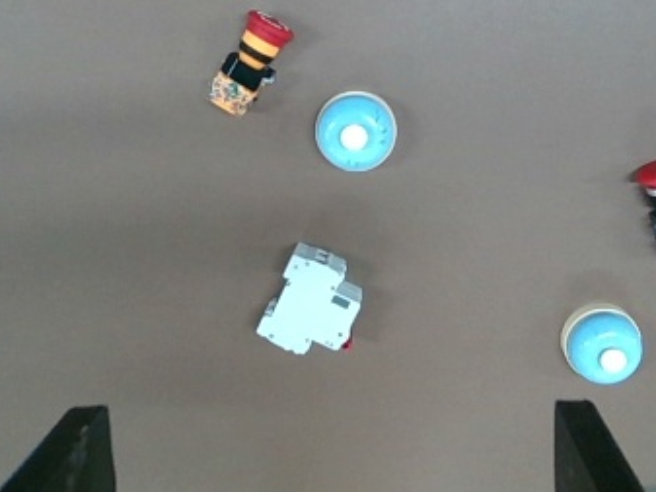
Query: What is the separation between the fingertips and the button? Reply in plain English.
Result: About 17.1 in straight-line.
Query: Up or down from the gripper's aim in the wrist cam: how far to the bell? Reply in plain English.
Result: Target offset 0.9 in up.
Query: If the hand keeps moving straight where it points, how far until the fingertips are level with the bell? Reply in plain English.
Result: About 16.1 in along the axis.
